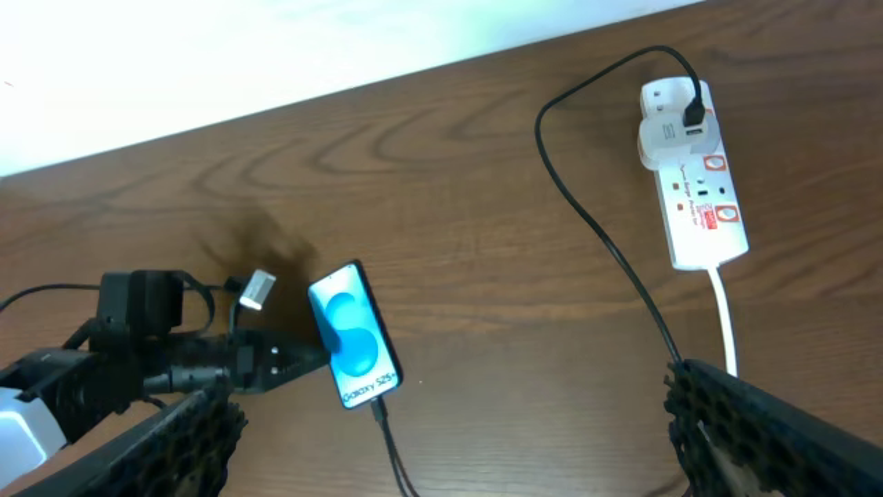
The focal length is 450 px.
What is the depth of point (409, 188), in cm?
56.2
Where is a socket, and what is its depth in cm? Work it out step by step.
Location: (700, 209)
Endpoints: (661, 80), (716, 266)
Size in the image = sqrt((716 - 661)^2 + (266 - 80)^2) = 194 px
Actual size: about 20.4 cm
Distance from the camera = focal length * actual size / size in the image = 450 * 20.4 / 194 = 47.3 cm
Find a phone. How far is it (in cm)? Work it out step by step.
Location: (366, 372)
Endpoints: (330, 274), (375, 397)
Size in the image = sqrt((375 - 330)^2 + (397 - 274)^2) = 131 px
Actual size: about 15.7 cm
Distance from the camera = focal length * actual size / size in the image = 450 * 15.7 / 131 = 53.9 cm
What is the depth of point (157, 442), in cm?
7.1
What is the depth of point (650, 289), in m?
0.45
